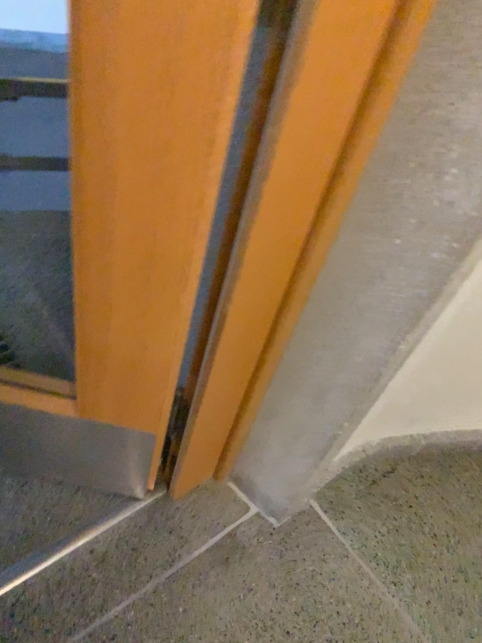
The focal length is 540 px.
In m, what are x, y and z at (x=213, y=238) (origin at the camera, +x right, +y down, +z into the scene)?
(-0.04, -0.10, 0.72)

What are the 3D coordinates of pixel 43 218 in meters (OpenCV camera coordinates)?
(-0.67, -0.33, 1.83)

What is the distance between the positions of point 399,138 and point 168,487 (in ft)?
3.12

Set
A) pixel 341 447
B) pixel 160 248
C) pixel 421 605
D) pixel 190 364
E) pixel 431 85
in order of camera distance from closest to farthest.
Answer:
pixel 431 85 < pixel 160 248 < pixel 190 364 < pixel 341 447 < pixel 421 605

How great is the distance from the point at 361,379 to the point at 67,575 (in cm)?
76

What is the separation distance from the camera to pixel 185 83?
1.78 feet

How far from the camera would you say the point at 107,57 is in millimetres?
523

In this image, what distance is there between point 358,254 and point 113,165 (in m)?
0.36

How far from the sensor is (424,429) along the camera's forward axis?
4.82 feet

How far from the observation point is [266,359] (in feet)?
3.27

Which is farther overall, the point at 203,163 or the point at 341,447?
the point at 341,447

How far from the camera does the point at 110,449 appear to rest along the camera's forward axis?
1.13m

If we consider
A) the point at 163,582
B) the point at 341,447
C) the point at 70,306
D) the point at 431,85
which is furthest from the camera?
the point at 70,306

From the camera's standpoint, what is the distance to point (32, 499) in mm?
1224

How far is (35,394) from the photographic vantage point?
103cm

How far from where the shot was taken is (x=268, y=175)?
635mm

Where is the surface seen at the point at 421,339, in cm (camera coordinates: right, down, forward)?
(35, 5, 104)

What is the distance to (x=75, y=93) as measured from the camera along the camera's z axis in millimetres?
547

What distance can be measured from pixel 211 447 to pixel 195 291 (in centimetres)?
45

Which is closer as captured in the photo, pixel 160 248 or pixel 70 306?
pixel 160 248

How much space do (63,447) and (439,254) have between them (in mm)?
877

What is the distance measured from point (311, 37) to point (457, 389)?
1.02 metres
